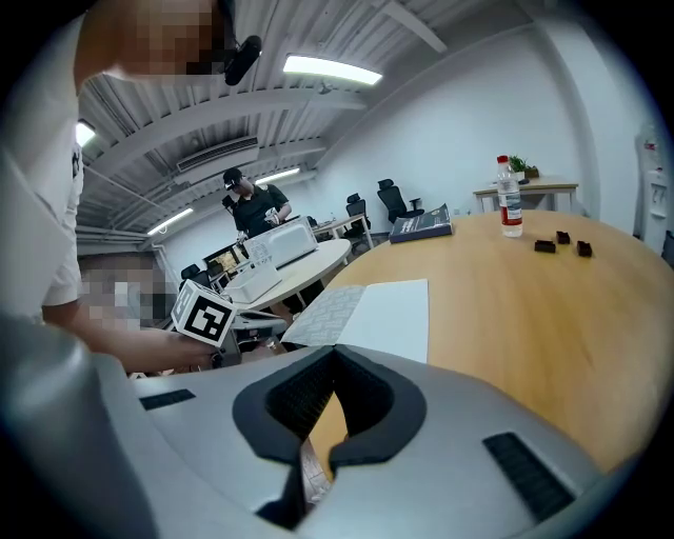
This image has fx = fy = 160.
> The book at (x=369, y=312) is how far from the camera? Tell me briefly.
The book at (x=369, y=312) sits 0.32 m from the camera.
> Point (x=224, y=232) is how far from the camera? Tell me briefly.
Point (x=224, y=232) sits 4.09 m from the camera.
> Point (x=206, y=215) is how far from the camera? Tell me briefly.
Point (x=206, y=215) sits 3.66 m from the camera.
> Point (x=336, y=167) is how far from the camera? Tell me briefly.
Point (x=336, y=167) sits 3.84 m from the camera.
